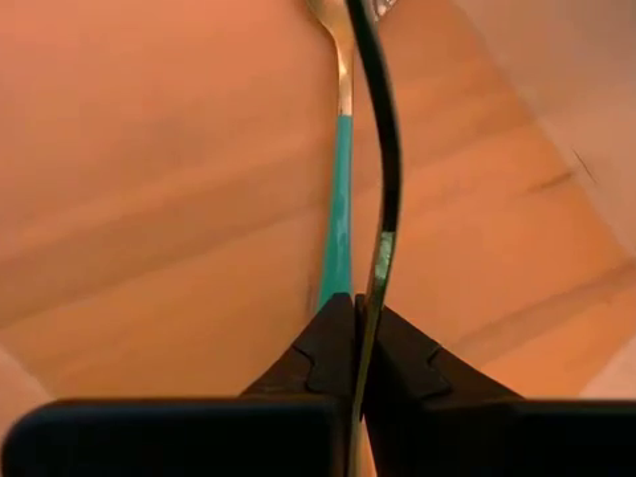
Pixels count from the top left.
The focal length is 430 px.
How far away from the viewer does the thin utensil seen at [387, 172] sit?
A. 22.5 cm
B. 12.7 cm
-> B. 12.7 cm
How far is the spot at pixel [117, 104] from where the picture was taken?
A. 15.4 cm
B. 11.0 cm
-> B. 11.0 cm
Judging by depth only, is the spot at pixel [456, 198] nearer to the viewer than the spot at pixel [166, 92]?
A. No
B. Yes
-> A. No
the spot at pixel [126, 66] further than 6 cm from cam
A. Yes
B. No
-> A. Yes
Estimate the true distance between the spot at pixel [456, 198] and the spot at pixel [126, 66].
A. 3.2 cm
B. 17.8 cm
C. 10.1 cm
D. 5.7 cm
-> C. 10.1 cm
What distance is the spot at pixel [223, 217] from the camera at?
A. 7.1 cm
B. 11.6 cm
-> B. 11.6 cm
